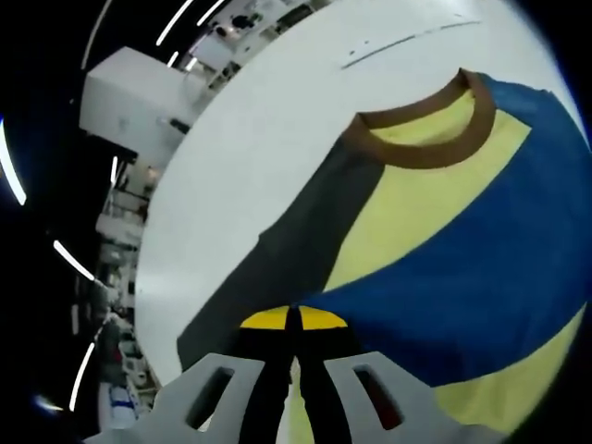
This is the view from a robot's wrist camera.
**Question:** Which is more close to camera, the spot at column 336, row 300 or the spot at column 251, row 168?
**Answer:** The spot at column 336, row 300, it seems.

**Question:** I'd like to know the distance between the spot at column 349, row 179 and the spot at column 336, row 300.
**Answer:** I'd say 0.09 m.

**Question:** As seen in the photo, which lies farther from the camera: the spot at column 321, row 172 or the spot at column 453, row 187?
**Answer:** The spot at column 321, row 172, it's more distant.

